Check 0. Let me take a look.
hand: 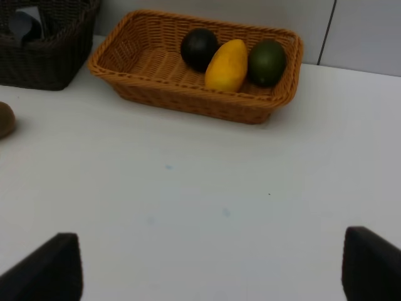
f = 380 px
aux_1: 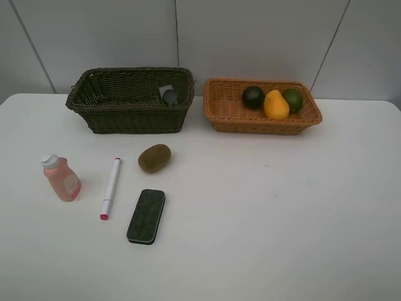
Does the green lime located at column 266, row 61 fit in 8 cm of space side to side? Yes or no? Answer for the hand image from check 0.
Yes.
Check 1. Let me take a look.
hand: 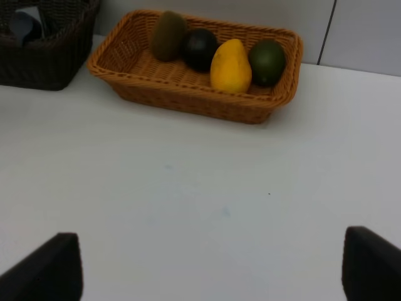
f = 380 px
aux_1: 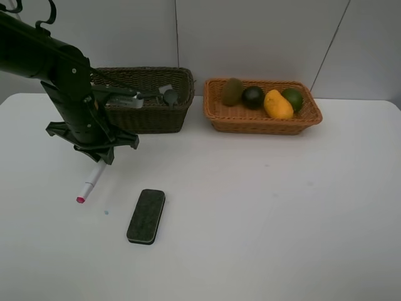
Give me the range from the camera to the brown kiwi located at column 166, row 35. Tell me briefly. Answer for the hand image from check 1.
I'd say 62.2 cm.
